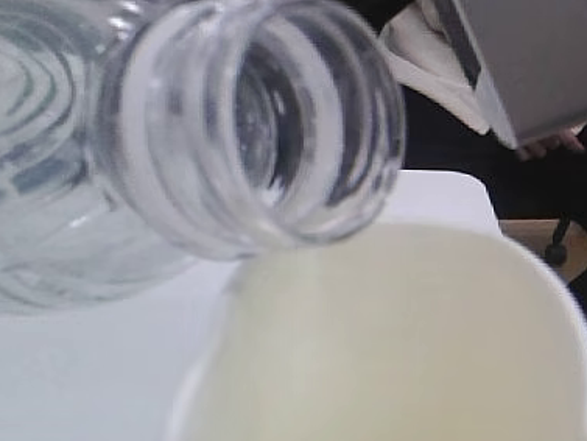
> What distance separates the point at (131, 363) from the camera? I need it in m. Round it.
about 0.44 m
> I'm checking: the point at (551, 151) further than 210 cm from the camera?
no
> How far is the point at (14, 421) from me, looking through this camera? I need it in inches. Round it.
about 16 in
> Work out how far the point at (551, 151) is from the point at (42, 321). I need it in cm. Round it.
about 90 cm
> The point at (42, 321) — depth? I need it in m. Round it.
about 0.48 m
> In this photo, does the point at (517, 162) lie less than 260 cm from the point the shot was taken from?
yes
